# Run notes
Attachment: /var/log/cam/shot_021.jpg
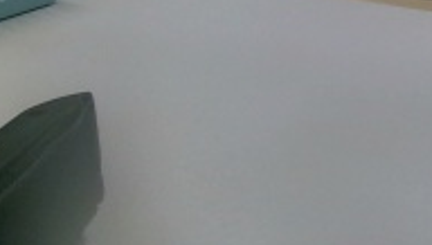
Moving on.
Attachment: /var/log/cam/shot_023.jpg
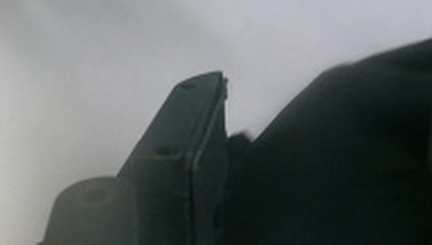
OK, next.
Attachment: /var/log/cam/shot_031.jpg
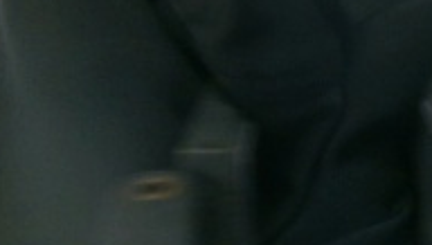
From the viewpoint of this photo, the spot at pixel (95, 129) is 104 millimetres away.
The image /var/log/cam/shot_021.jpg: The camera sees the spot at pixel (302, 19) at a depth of 436 millimetres.
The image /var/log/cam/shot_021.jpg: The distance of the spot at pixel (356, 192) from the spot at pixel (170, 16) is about 294 millimetres.
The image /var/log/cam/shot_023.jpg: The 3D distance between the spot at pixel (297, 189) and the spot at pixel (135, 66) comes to 88 millimetres.
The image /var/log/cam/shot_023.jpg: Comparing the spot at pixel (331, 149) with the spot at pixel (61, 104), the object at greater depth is the spot at pixel (61, 104).
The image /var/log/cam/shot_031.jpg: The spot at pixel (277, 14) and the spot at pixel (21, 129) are 61 millimetres apart.
